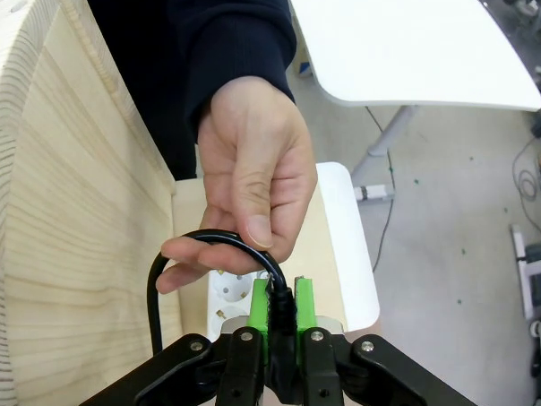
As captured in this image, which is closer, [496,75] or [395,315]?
[496,75]

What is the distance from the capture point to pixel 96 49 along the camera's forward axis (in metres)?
0.14

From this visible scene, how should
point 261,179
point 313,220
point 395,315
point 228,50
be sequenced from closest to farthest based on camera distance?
point 261,179
point 228,50
point 313,220
point 395,315

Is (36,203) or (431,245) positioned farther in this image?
(431,245)

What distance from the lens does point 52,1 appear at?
0.09m

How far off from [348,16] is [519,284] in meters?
1.60

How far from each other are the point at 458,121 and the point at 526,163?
569 mm

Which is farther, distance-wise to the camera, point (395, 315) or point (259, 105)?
point (395, 315)

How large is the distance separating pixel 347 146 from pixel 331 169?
1.15 m

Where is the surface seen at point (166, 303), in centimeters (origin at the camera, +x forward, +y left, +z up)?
(28.3, 9.8, -9.3)

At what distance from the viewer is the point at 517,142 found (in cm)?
162.1

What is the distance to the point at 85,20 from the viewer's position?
124mm

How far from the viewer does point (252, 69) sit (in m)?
0.18

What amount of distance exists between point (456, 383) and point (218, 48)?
5.266 ft

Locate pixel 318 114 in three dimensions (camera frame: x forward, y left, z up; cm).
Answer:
(151.4, -23.1, 42.7)

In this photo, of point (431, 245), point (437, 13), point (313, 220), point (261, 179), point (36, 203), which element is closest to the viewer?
point (36, 203)

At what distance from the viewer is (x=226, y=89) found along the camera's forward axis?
18.0 centimetres

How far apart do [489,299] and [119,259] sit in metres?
1.67

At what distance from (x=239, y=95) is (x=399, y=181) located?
1407 millimetres

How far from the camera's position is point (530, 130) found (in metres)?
1.67

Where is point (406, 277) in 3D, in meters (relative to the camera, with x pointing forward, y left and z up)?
(1.297, -0.588, -0.319)

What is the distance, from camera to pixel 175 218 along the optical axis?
0.36m

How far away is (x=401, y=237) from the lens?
4.436ft
